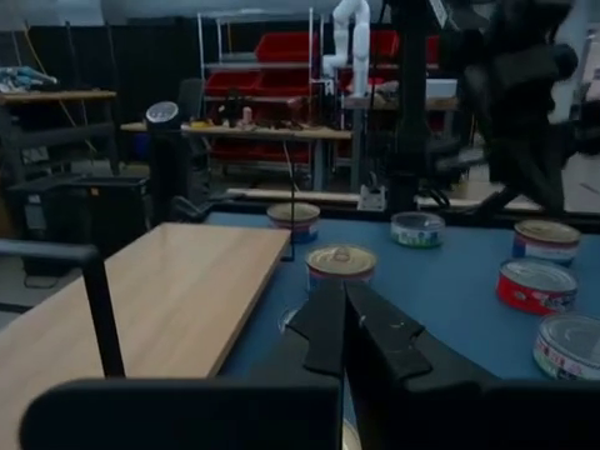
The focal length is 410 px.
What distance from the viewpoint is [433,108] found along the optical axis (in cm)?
246.8

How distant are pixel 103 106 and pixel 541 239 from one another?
153.58 inches

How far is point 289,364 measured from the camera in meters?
0.062

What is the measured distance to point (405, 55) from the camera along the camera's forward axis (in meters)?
0.657

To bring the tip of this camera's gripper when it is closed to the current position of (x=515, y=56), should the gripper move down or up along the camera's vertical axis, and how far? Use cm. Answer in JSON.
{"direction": "up", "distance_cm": 16.7}

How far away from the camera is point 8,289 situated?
224.5cm

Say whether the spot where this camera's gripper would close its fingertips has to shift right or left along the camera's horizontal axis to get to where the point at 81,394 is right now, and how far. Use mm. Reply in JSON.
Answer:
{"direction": "left", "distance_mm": 32}

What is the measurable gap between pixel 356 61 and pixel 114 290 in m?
2.353

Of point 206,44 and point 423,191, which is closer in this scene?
point 423,191

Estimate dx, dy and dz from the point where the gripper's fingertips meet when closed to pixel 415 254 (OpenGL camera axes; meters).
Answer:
(0.156, -0.023, -0.479)

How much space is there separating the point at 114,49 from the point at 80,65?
0.390 metres

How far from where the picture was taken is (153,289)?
1.329 ft

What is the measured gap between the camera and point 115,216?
7.647 feet

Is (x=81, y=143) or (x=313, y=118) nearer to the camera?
(x=313, y=118)

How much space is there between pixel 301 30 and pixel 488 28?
12.694 ft

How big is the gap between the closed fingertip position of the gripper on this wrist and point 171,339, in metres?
0.253

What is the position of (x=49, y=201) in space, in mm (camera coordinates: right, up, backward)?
(-1418, 131, -2322)

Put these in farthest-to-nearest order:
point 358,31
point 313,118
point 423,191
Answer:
point 313,118 > point 358,31 > point 423,191

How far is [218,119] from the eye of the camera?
308.2 centimetres

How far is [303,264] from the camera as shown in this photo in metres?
0.557

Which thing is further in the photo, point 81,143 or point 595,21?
point 595,21

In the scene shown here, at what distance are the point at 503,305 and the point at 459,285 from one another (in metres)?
0.059

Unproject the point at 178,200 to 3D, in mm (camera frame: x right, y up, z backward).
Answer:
(-222, 44, -746)

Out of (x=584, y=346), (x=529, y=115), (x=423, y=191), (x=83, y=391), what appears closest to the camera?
(x=83, y=391)

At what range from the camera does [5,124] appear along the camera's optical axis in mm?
3031

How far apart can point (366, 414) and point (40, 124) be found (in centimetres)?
425.2

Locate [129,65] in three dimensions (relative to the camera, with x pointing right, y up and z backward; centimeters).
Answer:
(-161.3, 150.9, -387.8)
